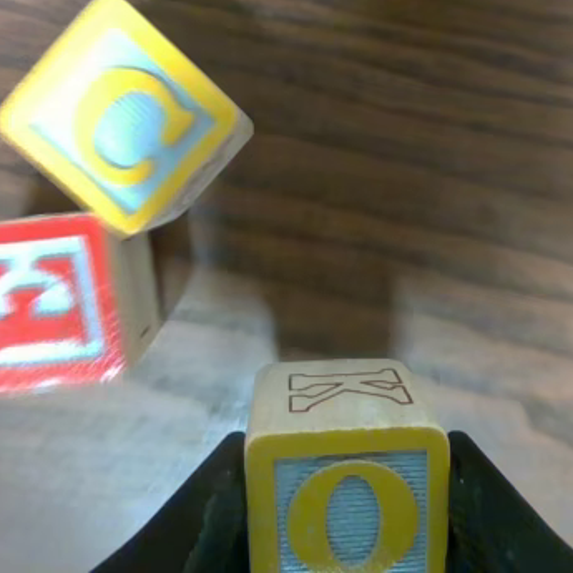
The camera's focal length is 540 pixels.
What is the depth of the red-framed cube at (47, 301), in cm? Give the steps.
Physical size ≈ 3.0 cm
Endpoints: (35, 219), (60, 384)
Size in the image = √((60 − 35)² + (384 − 219)²) = 167 px
Distance = focal length × physical size ÷ size in the image = 540 × 3.0 ÷ 167 = 9.7 cm
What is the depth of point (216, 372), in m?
0.13
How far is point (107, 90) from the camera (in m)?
0.09
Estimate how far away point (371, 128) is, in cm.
12.2
